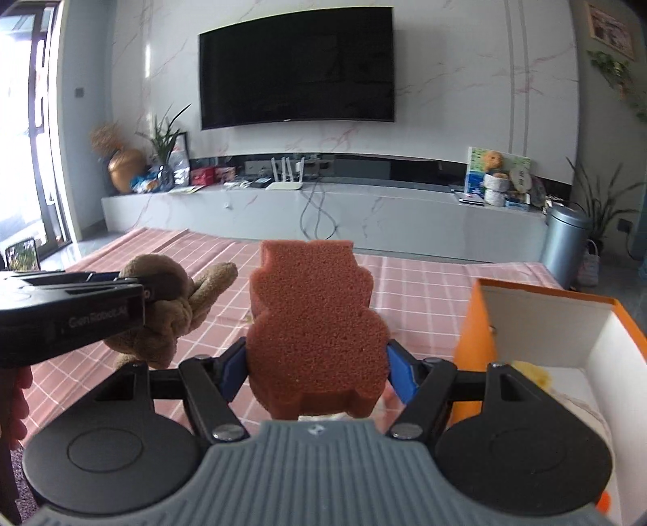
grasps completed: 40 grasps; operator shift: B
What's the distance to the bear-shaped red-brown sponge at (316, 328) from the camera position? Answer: 0.12m
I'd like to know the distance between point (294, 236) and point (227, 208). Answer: 0.45m
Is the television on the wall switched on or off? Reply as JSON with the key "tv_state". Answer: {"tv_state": "off"}
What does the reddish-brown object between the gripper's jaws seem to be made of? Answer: It seems to be made of a porous, sponge-like foam.
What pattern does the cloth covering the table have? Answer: It has a checked pattern of pale lines on pink.
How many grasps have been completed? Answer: 40 grasps
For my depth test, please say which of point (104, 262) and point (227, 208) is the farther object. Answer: point (227, 208)
